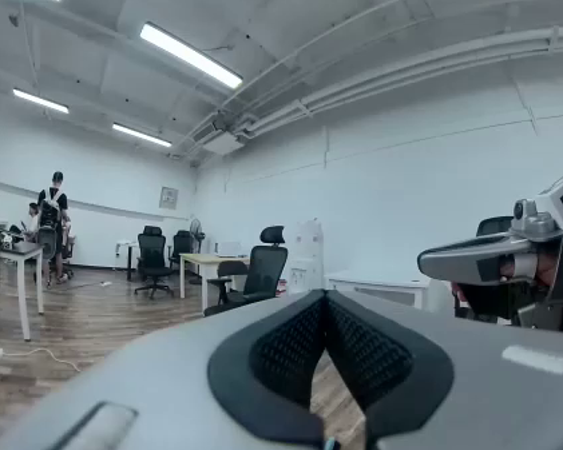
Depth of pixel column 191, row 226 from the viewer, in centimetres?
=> 460 centimetres
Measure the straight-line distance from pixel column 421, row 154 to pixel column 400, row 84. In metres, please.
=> 0.79 metres
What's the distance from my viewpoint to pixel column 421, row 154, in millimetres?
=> 1693 millimetres
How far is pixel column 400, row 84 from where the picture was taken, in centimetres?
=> 154 centimetres
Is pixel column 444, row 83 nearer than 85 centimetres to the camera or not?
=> No
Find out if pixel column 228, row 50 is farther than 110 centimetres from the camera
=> Yes
